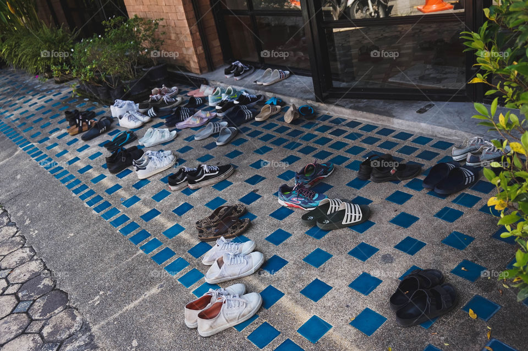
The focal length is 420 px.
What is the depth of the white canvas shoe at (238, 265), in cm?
259.6
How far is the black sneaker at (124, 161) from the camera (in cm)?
432.0
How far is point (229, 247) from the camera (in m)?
2.744
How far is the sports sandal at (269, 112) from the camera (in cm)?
469.1
